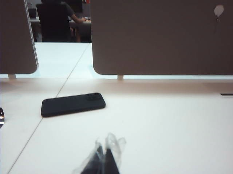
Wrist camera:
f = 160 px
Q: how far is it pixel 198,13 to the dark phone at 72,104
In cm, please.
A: 47.7 centimeters.
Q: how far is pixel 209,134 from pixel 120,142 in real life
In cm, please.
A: 19.6 centimeters.
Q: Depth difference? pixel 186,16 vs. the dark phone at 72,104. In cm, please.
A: 9.2 centimeters.
